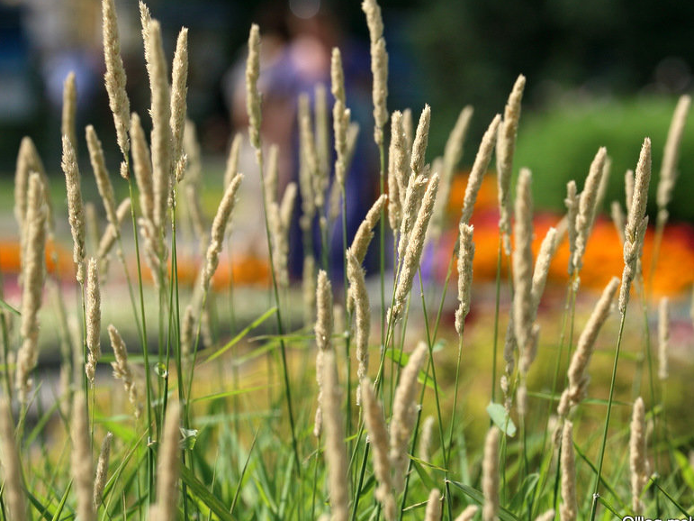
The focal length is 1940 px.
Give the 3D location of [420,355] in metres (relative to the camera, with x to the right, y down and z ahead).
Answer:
(0.06, 0.08, 1.69)

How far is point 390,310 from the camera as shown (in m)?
2.31

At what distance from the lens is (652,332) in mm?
9450

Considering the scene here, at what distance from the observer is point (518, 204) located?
75.0 inches

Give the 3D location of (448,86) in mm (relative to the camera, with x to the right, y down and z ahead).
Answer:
(2234, -3826, 42687)

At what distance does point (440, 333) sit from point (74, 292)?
6.33 meters

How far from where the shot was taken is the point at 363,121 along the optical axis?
1220 centimetres

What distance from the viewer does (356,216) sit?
1231 centimetres

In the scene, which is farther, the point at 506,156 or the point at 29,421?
the point at 29,421

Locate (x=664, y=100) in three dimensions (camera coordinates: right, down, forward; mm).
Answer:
(3760, -1891, 22964)

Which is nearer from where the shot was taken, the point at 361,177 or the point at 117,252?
the point at 117,252

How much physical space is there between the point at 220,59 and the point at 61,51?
22.5 metres

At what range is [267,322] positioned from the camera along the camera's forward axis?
1061 centimetres

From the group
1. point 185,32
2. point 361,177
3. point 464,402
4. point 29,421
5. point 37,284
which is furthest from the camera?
point 361,177

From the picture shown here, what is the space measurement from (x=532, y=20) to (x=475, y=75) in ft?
14.3

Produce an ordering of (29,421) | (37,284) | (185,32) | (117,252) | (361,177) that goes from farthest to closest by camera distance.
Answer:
(361,177) → (29,421) → (117,252) → (185,32) → (37,284)

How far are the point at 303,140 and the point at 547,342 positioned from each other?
12.6ft

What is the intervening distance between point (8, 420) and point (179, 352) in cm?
103

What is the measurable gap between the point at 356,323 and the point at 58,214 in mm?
26783

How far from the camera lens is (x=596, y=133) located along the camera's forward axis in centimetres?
1803

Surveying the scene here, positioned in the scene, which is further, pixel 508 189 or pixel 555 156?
pixel 555 156

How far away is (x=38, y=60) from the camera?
41243 millimetres

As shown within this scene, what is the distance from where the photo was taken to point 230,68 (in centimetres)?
5448
